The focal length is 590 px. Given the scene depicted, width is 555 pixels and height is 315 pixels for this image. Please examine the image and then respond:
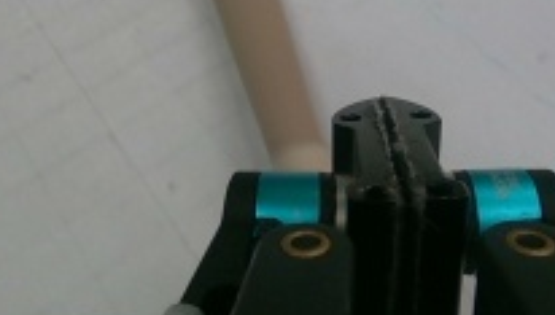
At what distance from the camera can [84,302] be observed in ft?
0.51

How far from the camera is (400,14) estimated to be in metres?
0.19

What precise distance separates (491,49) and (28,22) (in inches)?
6.31

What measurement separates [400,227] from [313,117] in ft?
0.33

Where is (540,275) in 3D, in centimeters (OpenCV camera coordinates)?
(2.8, 1.3, 6.1)

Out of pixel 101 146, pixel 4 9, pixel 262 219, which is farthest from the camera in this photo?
pixel 4 9

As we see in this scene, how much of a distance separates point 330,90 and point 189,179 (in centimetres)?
5.0

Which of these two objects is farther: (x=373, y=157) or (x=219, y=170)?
(x=219, y=170)

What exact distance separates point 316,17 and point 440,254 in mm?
137

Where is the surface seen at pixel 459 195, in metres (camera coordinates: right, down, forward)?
(0.023, 0.005, 0.073)

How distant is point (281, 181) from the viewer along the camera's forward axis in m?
0.08

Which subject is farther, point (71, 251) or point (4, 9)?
point (4, 9)

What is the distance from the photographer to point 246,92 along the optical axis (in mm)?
182

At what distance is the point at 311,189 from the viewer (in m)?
0.08

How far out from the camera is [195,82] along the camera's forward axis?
189mm

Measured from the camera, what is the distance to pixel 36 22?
0.21 metres

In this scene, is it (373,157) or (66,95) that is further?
(66,95)

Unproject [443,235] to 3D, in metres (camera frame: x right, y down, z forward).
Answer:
(0.021, 0.010, 0.074)

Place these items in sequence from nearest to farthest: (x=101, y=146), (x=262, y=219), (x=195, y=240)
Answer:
(x=262, y=219), (x=195, y=240), (x=101, y=146)

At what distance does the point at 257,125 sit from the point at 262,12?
1.61 inches

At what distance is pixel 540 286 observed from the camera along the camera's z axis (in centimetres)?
6.0

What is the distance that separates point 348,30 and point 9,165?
0.11 metres

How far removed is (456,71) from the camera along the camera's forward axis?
0.18m
